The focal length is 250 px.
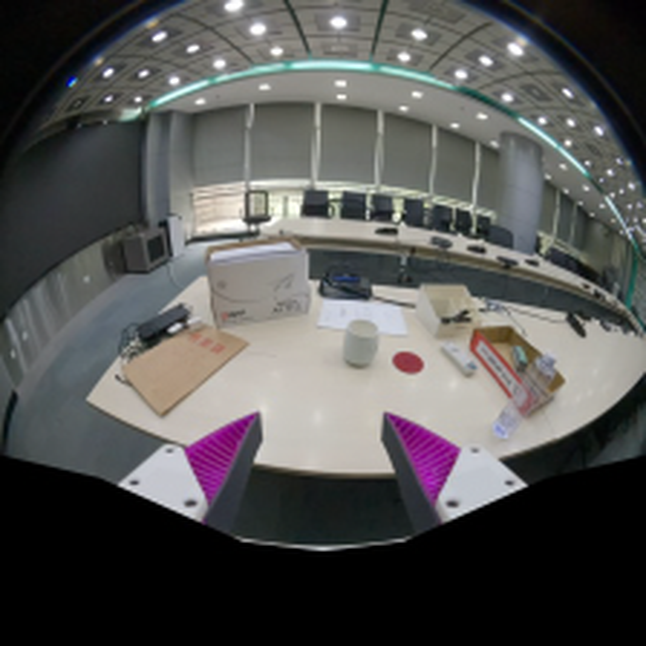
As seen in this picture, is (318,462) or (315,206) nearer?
(318,462)

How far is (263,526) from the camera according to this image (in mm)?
818

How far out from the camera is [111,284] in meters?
2.781

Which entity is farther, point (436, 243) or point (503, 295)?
point (503, 295)

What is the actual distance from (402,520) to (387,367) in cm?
85.7

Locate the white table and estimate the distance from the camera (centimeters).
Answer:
(289, 405), 53.4 centimeters

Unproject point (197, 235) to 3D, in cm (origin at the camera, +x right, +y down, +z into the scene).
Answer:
(-279.6, -190.6, 481.0)

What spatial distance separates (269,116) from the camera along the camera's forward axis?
12.362 ft

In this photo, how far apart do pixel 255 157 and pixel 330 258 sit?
11.152ft

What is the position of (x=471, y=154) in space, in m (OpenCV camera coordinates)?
(3.686, -4.199, 4.379)

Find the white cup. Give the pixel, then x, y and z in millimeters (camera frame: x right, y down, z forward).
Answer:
[361, 341], at (90, 49, 606)

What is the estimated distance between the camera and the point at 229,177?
4370 millimetres

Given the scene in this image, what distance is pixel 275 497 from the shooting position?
96.4 cm

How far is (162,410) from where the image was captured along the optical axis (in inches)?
18.03

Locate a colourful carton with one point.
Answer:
(517, 367)

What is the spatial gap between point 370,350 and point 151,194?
4653 mm

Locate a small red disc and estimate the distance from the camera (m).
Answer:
(410, 364), 0.667 m

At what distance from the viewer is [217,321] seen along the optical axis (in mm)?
748

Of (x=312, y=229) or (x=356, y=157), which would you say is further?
(x=356, y=157)

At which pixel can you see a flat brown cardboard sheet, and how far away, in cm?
[186, 367], 59.6 cm

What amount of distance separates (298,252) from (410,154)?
18.110 ft

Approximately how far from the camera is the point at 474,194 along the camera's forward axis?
498.8cm

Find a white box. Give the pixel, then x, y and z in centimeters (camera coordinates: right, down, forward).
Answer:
[258,281], at (-20.1, -12.2, 73.7)
